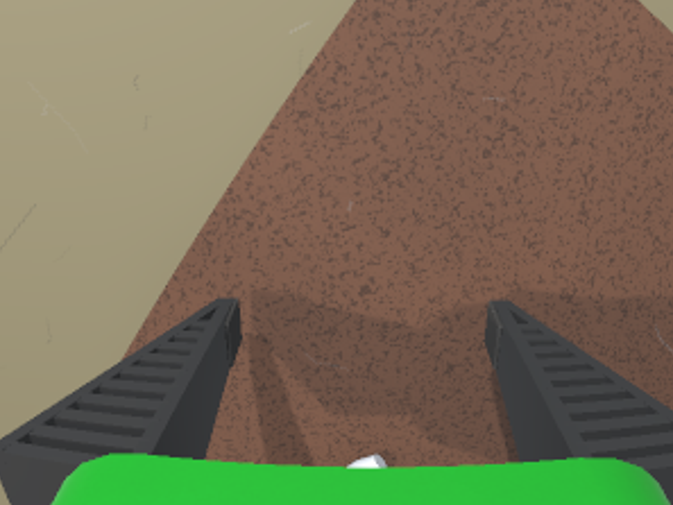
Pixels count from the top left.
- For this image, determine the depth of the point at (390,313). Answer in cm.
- Roughly 19.2 cm.
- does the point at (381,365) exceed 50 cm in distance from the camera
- no
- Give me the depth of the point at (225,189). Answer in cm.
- 17.7 cm from the camera.
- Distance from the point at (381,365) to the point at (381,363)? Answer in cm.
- Roughly 0.1 cm.
